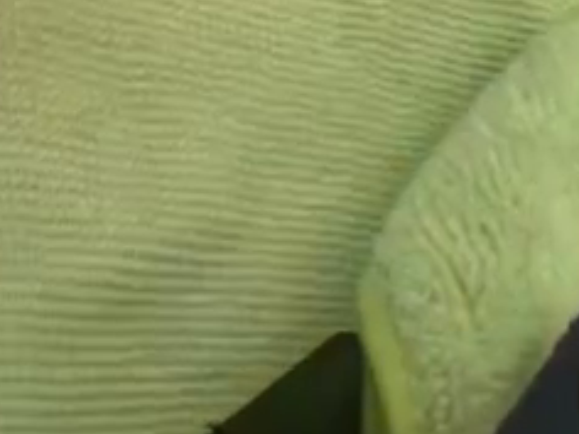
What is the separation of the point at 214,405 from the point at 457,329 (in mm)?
36

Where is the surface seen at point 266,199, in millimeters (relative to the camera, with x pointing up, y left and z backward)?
(3, 3, -122)

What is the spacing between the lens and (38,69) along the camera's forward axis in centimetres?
11.6

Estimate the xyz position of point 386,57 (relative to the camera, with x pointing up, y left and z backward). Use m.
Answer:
(0.028, -0.017, -0.137)

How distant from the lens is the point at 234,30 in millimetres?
128

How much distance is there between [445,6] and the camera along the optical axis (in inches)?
5.74

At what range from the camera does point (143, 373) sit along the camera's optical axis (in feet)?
0.361

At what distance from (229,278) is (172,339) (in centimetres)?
1.2

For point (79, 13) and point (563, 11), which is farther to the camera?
point (563, 11)

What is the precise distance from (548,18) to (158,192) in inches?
3.57

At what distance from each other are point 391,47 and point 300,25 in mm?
17

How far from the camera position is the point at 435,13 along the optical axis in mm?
144

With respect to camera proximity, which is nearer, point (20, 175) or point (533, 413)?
point (20, 175)

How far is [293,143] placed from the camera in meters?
0.126

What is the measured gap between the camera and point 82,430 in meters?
0.105

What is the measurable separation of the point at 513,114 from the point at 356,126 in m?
0.027

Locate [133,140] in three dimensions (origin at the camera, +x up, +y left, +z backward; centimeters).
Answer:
(1.1, 2.2, -11.7)

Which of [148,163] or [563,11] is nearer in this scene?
[148,163]

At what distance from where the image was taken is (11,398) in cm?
10.2

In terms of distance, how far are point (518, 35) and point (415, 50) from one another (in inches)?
1.04

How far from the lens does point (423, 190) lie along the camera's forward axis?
122 millimetres
